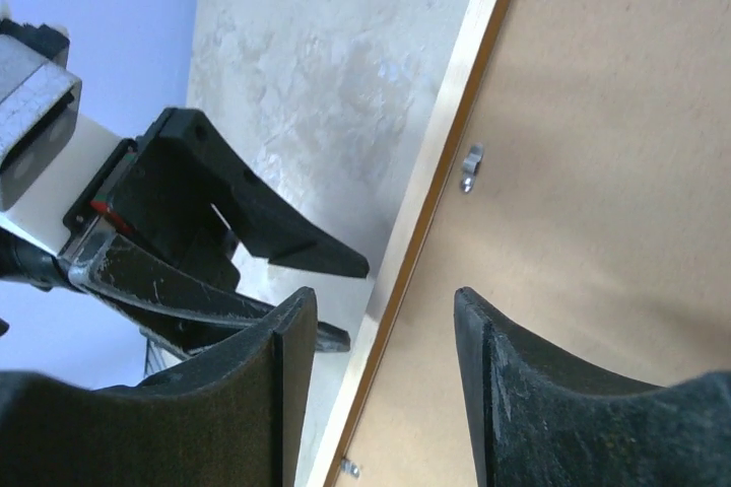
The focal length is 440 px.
So is the small metal clip @ (475, 152) left of the fingers, or right of them?
right

What is the forward (approach-axis) distance from the jaw tips to the board @ (627, 230)? Use mm.
25

How far ahead of your fingertips is the small metal clip @ (475, 152), counting only the way the gripper faces? Use mm.
84

